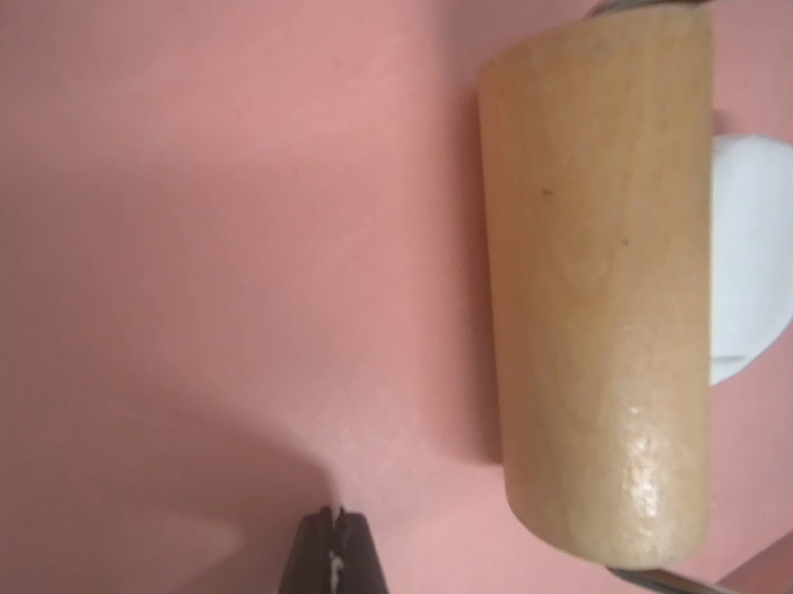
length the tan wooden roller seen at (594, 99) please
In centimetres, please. Approximately 9.5 cm
